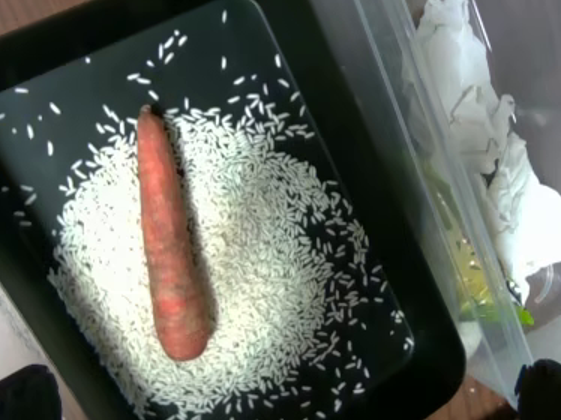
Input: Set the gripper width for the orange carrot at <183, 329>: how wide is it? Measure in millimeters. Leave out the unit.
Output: 21
